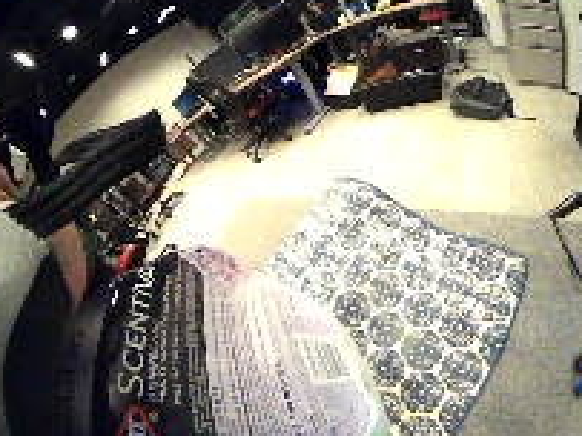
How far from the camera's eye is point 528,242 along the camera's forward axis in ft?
0.459

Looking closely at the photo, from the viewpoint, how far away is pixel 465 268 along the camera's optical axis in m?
0.170

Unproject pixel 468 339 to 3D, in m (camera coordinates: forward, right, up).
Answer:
(0.132, 0.156, -0.108)

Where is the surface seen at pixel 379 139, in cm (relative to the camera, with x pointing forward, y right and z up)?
(127.4, 54.7, 51.9)

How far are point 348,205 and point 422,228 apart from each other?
3.60 inches

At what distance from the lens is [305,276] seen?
239mm

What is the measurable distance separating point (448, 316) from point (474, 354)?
0.145 ft

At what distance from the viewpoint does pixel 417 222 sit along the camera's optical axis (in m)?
0.222

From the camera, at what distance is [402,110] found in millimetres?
1331

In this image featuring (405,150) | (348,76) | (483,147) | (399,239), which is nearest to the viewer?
(399,239)

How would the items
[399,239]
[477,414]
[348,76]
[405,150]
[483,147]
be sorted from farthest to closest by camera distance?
[348,76] > [405,150] > [483,147] > [399,239] > [477,414]

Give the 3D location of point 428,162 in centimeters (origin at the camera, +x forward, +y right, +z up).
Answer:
(94.3, 67.9, 30.3)

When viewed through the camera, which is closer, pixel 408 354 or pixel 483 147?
pixel 408 354

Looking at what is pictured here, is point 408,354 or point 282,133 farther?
point 282,133

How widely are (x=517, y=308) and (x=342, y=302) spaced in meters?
0.180

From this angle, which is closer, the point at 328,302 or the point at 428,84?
the point at 328,302

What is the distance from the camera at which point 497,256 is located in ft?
0.505

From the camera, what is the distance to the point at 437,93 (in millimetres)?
1102

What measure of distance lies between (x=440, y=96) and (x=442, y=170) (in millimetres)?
672

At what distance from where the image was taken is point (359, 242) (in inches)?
9.01

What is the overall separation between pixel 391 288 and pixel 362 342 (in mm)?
65

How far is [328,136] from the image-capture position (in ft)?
5.388

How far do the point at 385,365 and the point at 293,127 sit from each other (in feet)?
7.130
